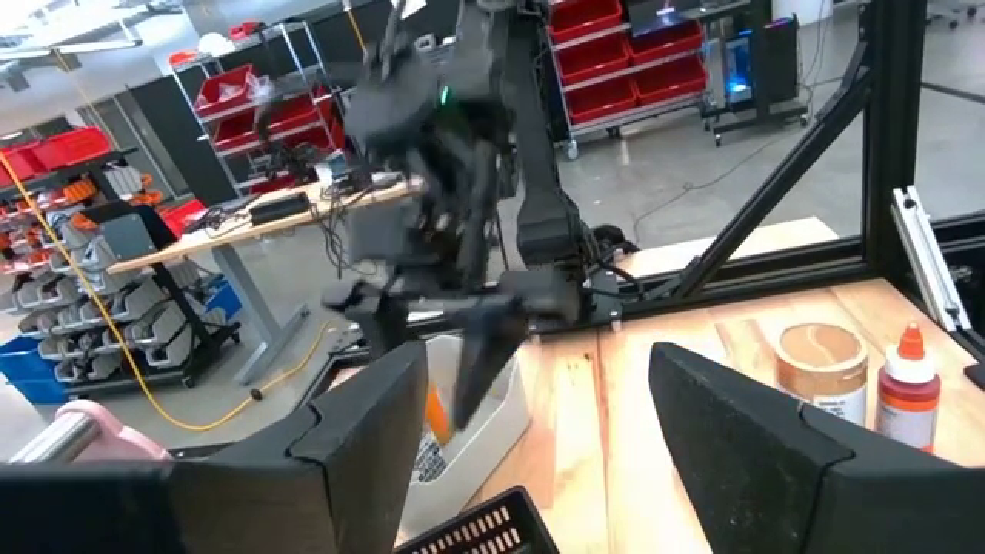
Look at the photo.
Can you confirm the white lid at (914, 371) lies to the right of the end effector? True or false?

true

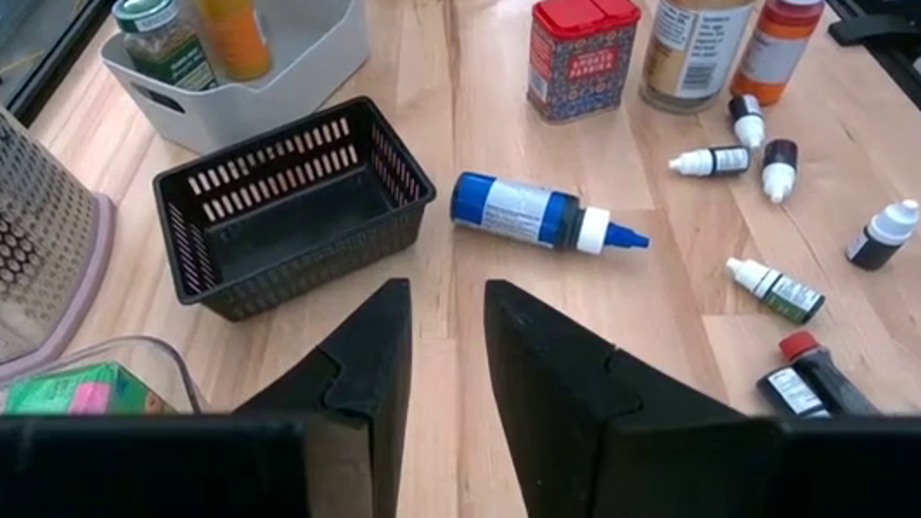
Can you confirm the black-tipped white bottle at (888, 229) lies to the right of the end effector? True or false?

true

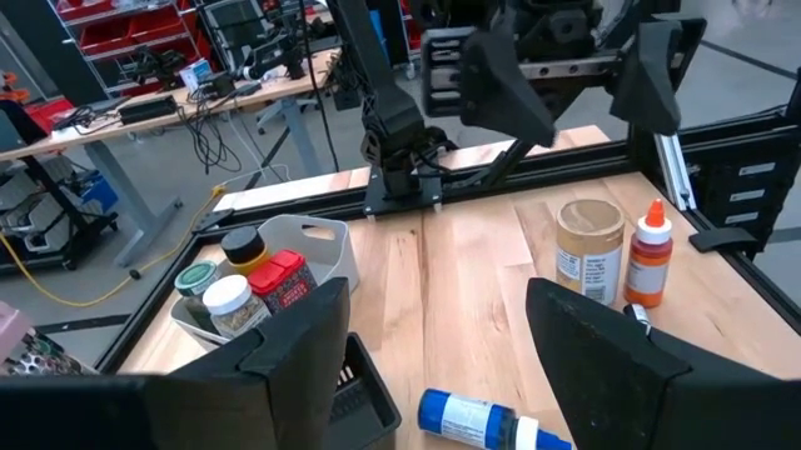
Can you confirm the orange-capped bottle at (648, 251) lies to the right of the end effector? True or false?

true

